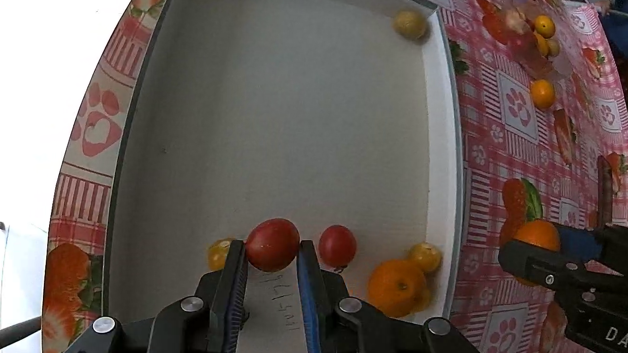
Switching sharp focus from the red tomato at pixel (x=273, y=240) to the small yellow fruit at pixel (x=410, y=23), should the focus distance move farther or nearer?
A. nearer
B. farther
Answer: B
If the camera photo were rotated 360 degrees, which side of the small yellow fruit at pixel (x=410, y=23) would the red tomato at pixel (x=273, y=240) appear on: right or left?
A. right
B. left
Answer: B
Is this statement true or false: the small yellow fruit at pixel (x=410, y=23) is not to the left of the red tomato at pixel (x=273, y=240)?
A. false
B. true
Answer: B
